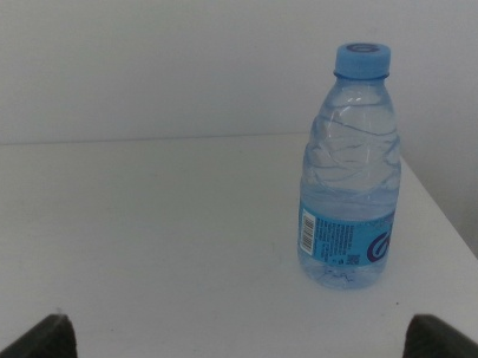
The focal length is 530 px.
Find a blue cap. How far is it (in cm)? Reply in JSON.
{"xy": [361, 64], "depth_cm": 30.9}
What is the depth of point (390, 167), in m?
0.35
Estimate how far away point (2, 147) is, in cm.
63.9
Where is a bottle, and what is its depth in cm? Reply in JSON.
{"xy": [351, 155], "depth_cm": 33.7}
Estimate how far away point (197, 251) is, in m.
0.44
